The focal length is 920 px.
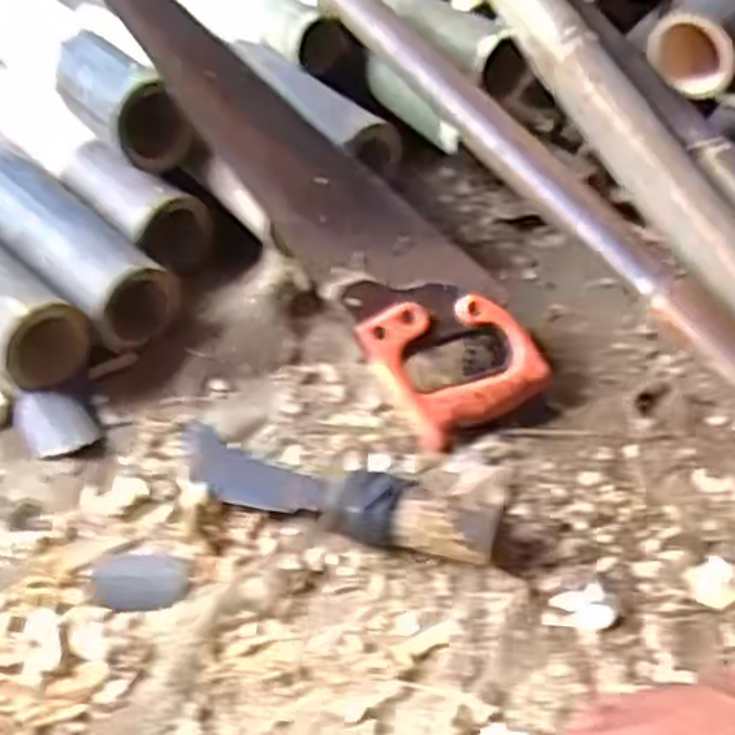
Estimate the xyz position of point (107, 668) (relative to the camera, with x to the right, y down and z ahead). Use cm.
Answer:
(-15.3, 17.9, 54.2)

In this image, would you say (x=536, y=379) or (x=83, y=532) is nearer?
(x=83, y=532)

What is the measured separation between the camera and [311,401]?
69.9 cm

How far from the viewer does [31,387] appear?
2.202 feet

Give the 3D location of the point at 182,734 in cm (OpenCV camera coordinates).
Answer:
(-10.5, 21.0, 51.8)

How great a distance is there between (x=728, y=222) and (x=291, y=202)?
0.326 m

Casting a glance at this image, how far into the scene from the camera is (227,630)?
0.563m

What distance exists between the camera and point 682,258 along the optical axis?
751 millimetres

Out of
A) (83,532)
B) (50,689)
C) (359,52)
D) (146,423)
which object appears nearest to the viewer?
(50,689)

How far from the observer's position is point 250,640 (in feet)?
1.836

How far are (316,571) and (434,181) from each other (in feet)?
1.504

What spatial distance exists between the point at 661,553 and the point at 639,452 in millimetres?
84

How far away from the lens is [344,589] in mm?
588

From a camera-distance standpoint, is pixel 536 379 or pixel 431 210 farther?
pixel 431 210

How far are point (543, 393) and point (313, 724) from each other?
1.001 feet

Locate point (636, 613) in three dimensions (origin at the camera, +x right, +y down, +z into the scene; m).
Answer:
(0.173, 0.158, 0.577)

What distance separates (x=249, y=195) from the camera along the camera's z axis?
0.716m

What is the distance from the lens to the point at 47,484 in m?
0.637

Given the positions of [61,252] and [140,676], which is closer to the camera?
[140,676]

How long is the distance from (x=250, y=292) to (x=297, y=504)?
0.701 ft

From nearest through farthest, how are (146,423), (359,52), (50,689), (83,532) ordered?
(50,689), (83,532), (146,423), (359,52)

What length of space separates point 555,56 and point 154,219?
0.359 metres

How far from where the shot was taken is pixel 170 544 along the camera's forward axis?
606 mm
